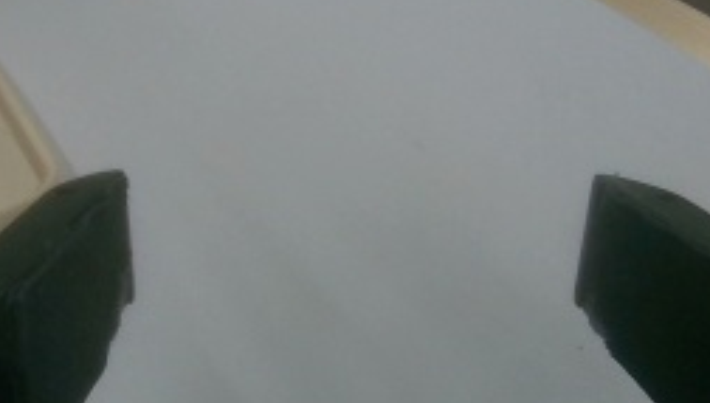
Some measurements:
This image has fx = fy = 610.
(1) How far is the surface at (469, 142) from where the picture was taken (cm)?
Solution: 27.7 cm
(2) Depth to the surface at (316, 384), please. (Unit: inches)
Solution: 7.7 in
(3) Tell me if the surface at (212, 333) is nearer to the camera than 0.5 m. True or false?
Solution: true
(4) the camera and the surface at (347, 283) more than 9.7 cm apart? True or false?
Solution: true
